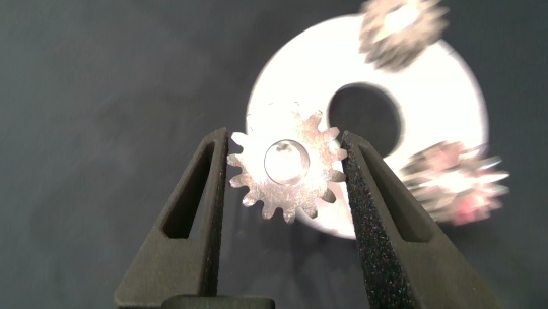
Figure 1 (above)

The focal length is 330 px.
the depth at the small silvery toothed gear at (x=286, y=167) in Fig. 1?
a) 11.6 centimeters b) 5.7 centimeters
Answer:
a)
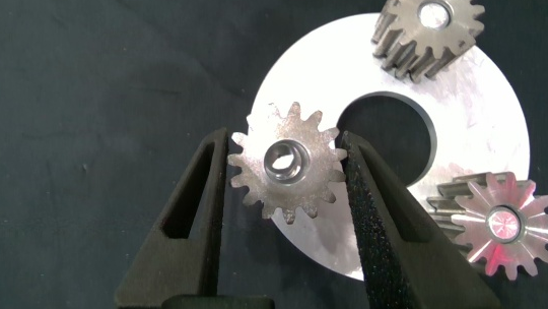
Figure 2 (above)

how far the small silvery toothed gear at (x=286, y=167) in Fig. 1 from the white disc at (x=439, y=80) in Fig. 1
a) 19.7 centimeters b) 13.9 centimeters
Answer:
b)
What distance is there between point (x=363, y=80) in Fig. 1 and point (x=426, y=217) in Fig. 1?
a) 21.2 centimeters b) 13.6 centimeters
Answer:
b)
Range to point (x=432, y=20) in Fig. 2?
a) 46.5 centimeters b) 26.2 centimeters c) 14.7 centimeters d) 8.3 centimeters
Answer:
c)
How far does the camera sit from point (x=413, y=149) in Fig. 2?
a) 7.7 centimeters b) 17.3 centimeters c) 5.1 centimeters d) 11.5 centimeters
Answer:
b)
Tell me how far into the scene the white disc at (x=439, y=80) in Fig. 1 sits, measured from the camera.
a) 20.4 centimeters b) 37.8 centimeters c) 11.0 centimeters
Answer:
a)
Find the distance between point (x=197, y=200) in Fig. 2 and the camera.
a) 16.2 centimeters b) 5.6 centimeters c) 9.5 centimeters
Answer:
c)
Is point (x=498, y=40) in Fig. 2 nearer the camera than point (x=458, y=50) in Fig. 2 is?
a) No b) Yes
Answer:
a)
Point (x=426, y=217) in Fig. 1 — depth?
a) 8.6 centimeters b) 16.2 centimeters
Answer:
a)
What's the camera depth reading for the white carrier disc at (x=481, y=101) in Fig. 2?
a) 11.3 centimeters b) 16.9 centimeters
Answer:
b)
